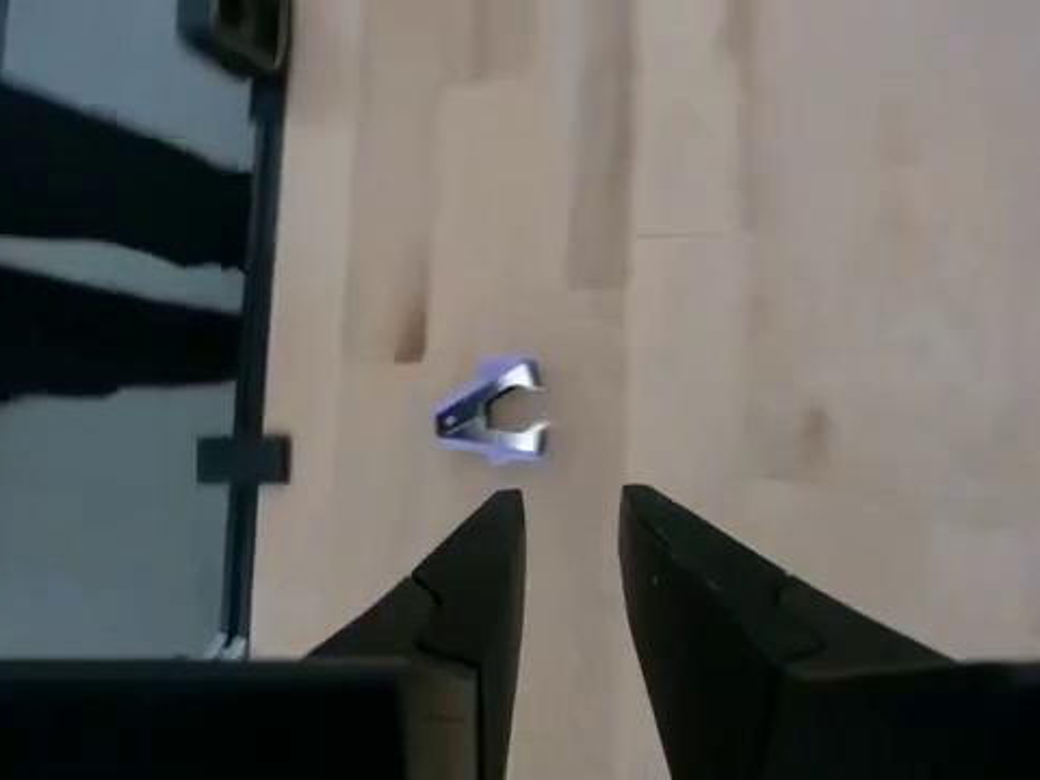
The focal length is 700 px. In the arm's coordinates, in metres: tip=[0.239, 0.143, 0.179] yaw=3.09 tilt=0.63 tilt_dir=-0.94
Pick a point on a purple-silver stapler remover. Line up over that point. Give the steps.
Purple-silver stapler remover: at (466, 423)
Spot straight below the gripper: (718, 490)
Error right in the picture ≈ -0.104 m
Error up in the picture ≈ 0.028 m
Picture right, in the arm's axes = (cos(yaw), sin(yaw)) = (cos(3.09), sin(3.09)) = (-0.999, 0.052)
Picture up, in the arm's axes = (-sin(yaw), cos(yaw)) = (-0.052, -0.999)
Move = error right × picture right + error up × picture up = -0.104 × (-0.999, 0.052) + 0.028 × (-0.052, -0.999) = (0.102, -0.033) m
Goal = tip + move = (0.239, 0.143) + (0.102, -0.033) = (0.341, 0.110) m
Distance to move = √(0.102² + (-0.033)²) = 0.107 m
Lined up already (within 0.02 m)? 0.107 ≥ 0.02, so no
